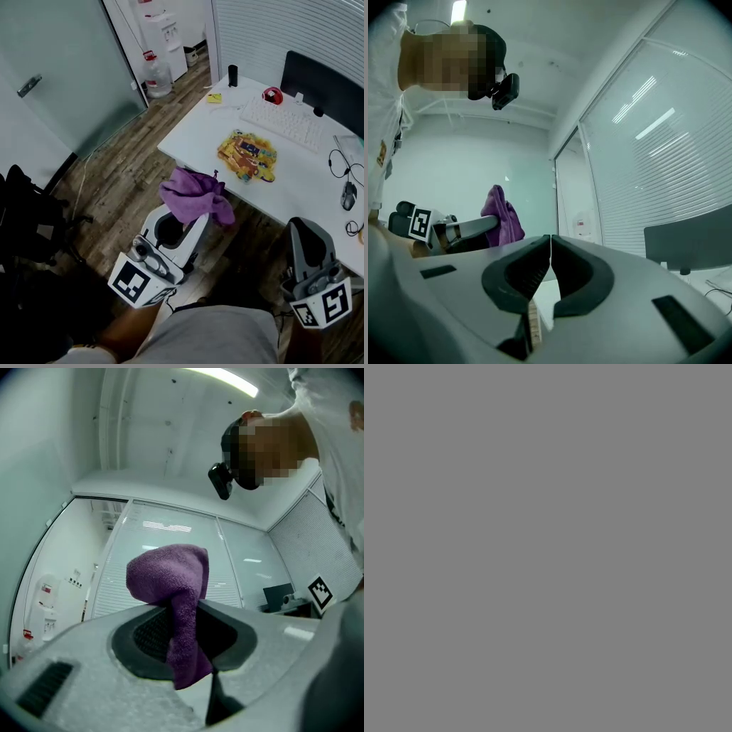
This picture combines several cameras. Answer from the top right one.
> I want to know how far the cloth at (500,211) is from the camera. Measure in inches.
7.4 in, roughly.
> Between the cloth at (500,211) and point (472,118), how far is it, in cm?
Around 295.0 cm, point to point.
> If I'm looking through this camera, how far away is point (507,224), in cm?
The camera is 18.4 cm from point (507,224).
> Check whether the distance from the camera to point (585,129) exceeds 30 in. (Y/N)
Y
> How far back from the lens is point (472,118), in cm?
It's roughly 198.9 cm from the lens.
